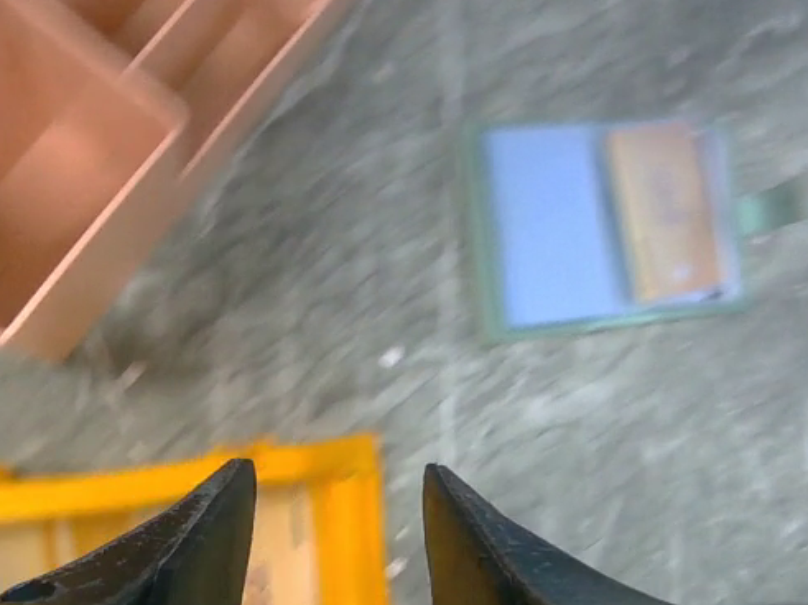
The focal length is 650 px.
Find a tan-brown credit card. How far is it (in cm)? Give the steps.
Pixel: (654, 158)
Edge pixels: (648, 124), (681, 297)
Size in pixels = √((681 - 648)² + (297 - 124)²) = 176 px
True size ≈ 9.2 cm
Distance from the camera = focal length · true size / size in pixels = 650 · 9.2 / 176 = 34.0 cm
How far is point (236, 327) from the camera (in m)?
0.275
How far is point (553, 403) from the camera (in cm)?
31.2
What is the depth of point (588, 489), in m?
0.316
